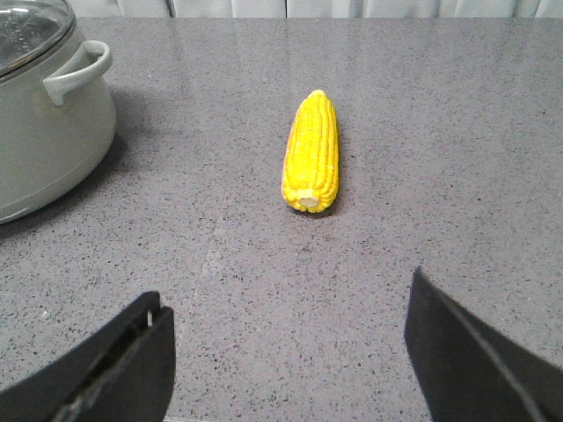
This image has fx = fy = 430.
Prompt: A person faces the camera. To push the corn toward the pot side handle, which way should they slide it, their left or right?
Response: right

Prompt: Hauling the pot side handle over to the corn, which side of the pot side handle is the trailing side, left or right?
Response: left

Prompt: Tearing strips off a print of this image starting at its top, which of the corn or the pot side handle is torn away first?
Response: the pot side handle

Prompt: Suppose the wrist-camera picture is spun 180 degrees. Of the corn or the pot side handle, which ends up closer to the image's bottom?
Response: the pot side handle

